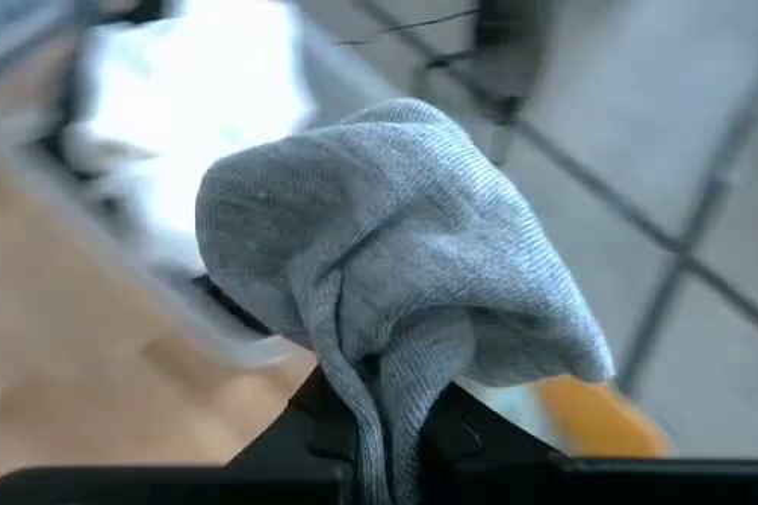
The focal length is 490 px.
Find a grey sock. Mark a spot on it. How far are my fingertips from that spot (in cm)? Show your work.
Where the fingertips would meet: at (373, 357), depth: about 10.9 cm
Grey sock: at (392, 288), depth: about 8.4 cm
Forward = object depth - fingertip depth = 8.4 - 10.9 = -2.5 cm
Right of the fingertips: about 0.1 cm
Down from the fingertips: about -1.6 cm
Straight-line distance = sqrt(forward^2 + right^2 + down^2) = sqrt((-2.5)^2 + 0.1^2 + (-1.6)^2) = 3.0 cm
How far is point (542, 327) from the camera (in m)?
0.088
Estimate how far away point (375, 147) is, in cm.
8.9
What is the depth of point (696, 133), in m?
2.013
